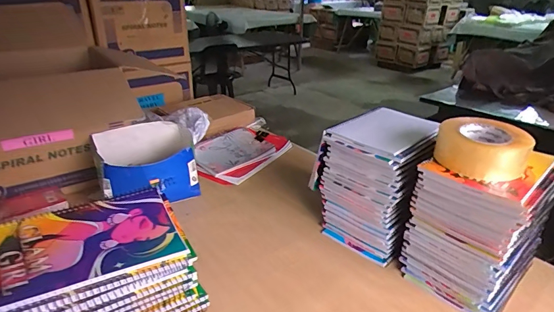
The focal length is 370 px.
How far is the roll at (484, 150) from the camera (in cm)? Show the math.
Edges: (436, 138), (528, 160)
Real span: about 14.9 cm
Span in pixels = sqrt((528 - 436)^2 + (160 - 138)^2) = 95 px
Distance from the camera = focal length * real span / span in pixels = 370 * 14.9 / 95 = 58.0 cm
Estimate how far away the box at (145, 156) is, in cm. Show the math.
Edges: (93, 161), (195, 161)
Real span: about 24.9 cm
Span in pixels = 195 - 93 = 102 px
Distance from the camera = focal length * real span / span in pixels = 370 * 24.9 / 102 = 90.3 cm
